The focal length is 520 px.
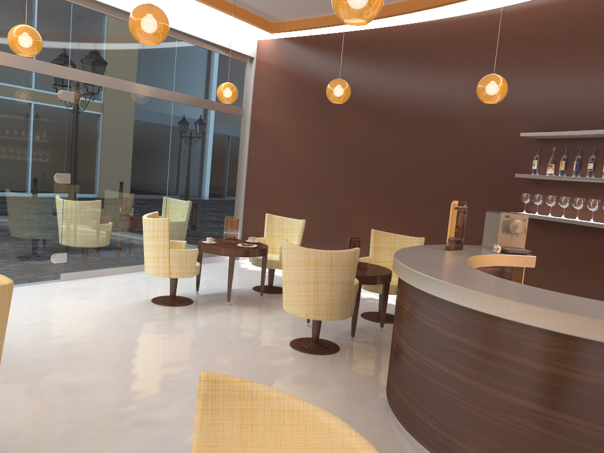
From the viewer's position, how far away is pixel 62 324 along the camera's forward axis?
16.3 feet

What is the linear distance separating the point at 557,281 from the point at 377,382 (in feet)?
8.37

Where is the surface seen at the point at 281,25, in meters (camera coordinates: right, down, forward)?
(-0.33, -3.23, 8.38)

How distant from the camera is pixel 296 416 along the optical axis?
1.46 meters

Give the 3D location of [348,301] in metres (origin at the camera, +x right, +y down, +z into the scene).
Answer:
(0.42, 0.67, 4.70)

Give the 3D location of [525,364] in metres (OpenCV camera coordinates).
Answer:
(1.10, 0.68, 2.57)

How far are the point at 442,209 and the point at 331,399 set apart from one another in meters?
3.74

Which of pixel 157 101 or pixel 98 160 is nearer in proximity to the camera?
pixel 98 160

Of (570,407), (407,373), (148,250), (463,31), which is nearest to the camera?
(570,407)

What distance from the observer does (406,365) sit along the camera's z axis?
131 inches

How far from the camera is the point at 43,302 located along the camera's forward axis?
18.5 ft

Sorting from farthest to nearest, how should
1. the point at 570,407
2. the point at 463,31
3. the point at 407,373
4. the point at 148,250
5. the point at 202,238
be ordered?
the point at 202,238 > the point at 463,31 > the point at 148,250 > the point at 407,373 > the point at 570,407

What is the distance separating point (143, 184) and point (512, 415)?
606cm

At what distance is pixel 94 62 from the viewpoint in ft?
21.6

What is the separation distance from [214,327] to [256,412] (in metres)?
3.90

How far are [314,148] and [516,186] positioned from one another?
3.30 meters

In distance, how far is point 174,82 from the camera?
7.67 m

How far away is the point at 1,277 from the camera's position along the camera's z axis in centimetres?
258

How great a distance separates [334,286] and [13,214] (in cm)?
394

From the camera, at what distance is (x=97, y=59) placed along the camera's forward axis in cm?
662

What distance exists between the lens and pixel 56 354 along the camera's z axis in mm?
4215

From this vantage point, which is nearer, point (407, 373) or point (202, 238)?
point (407, 373)

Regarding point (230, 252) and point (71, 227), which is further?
point (71, 227)
